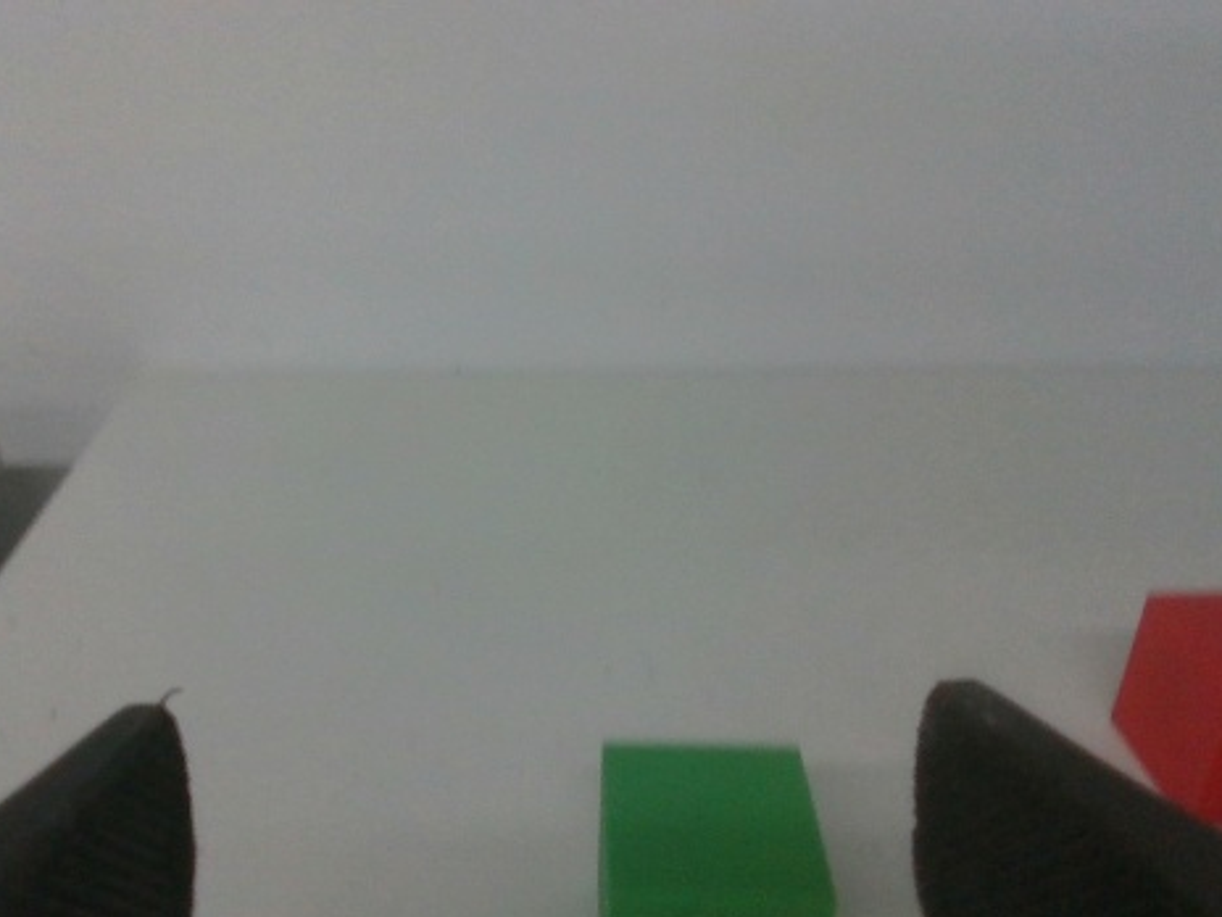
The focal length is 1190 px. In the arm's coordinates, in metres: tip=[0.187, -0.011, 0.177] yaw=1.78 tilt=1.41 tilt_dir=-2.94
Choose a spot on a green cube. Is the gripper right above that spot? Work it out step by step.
Green cube: at (715, 870)
Going straight down, the gripper lands: below the image
Error right in the image ≈ 0.047 m
Error up in the image ≈ 0.107 m
Image right, in the arm's axes = (cos(yaw), sin(yaw)) = (cos(1.78), sin(1.78)) = (-0.208, 0.978)
Image up, in the arm's axes = (-sin(yaw), cos(yaw)) = (-0.978, -0.208)
Move = error right × image right + error up × image up = 0.047 × (-0.208, 0.978) + 0.107 × (-0.978, -0.208) = (-0.114, 0.024) m
Target = tip + move = (0.187, -0.011) + (-0.114, 0.024) = (0.073, 0.013) m
Distance to move = √((-0.114)² + 0.024²) = 0.116 m
Lined up (within 0.02 m)? 0.116 ≥ 0.02, so no
